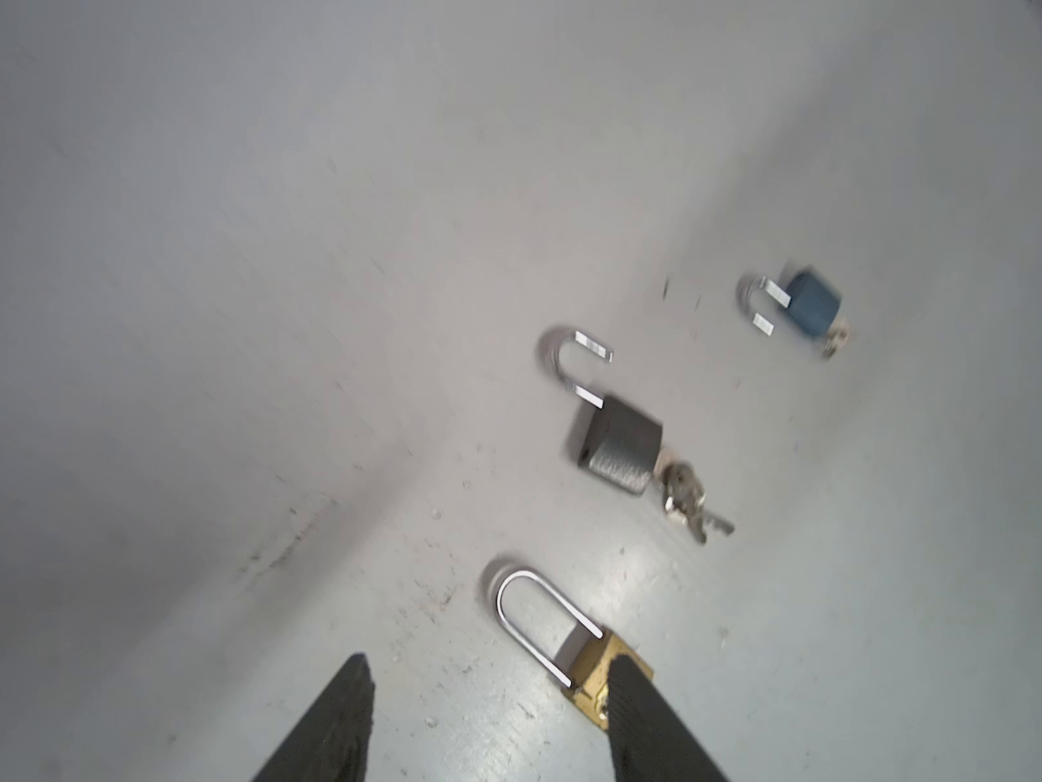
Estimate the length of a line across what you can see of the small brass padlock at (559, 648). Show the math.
Actual size ≈ 2.5 cm
Edge pixels: (543, 666), (588, 618)
Size in pixels = √((588 - 543)² + (666 - 618)²) = 66 px
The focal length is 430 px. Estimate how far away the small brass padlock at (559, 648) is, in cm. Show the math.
Distance = focal length · actual size / size in pixels = 430 · 2.5 / 66 = 16.3 cm
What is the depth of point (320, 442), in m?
0.15
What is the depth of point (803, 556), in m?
0.21
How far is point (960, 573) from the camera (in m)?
0.25
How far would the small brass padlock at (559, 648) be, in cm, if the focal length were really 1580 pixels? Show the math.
Distance = focal length · actual size / size in pixels = 1580 · 2.5 / 66 = 59.8 cm
